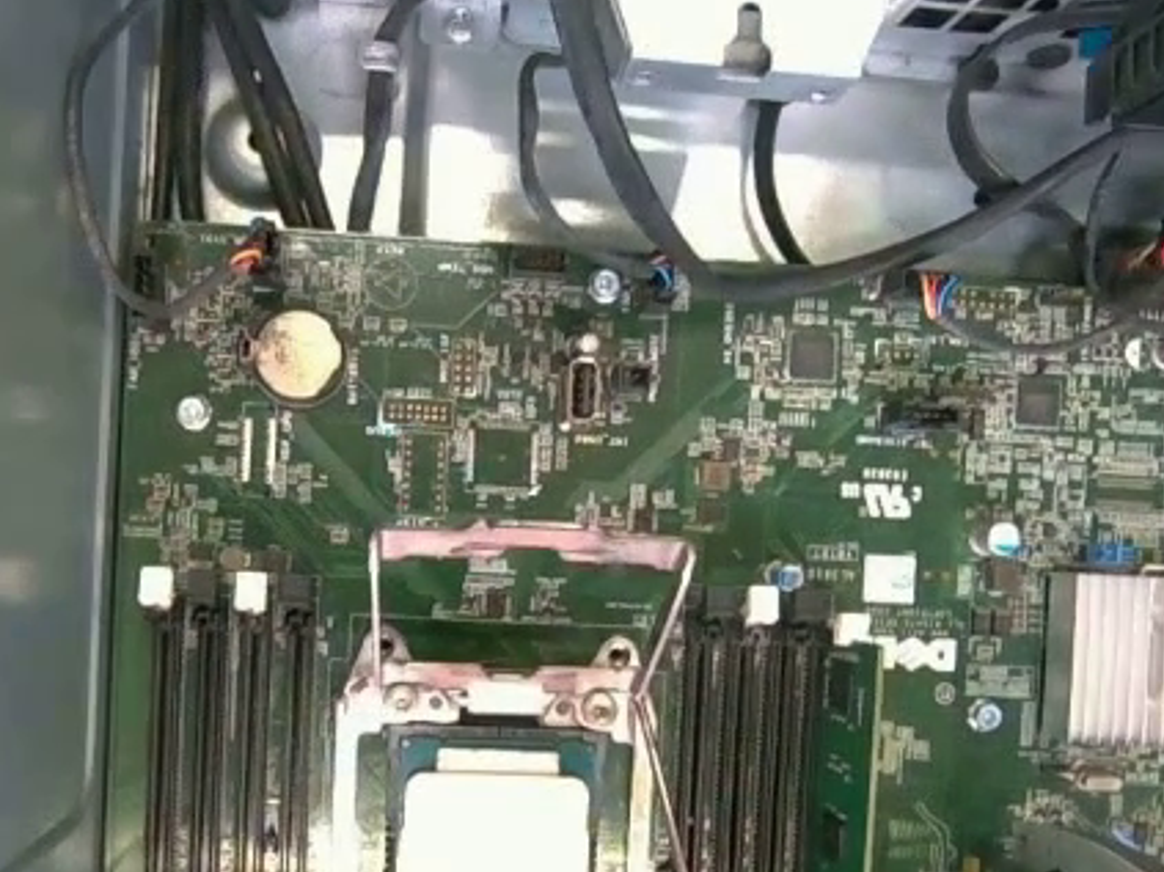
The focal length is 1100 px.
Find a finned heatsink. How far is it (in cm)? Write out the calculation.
Pixel: (1140, 647)
Edge pixels: (1138, 745), (1147, 575)
Apparent size = √((1147 - 1138)² + (745 - 575)²) = 170 px
Physical size ≈ 4.2 cm
Distance = focal length · physical size / apparent size = 1100 · 4.2 / 170 = 27.2 cm
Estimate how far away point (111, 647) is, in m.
0.26
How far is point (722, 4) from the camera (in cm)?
17.9
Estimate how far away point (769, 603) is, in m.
0.25
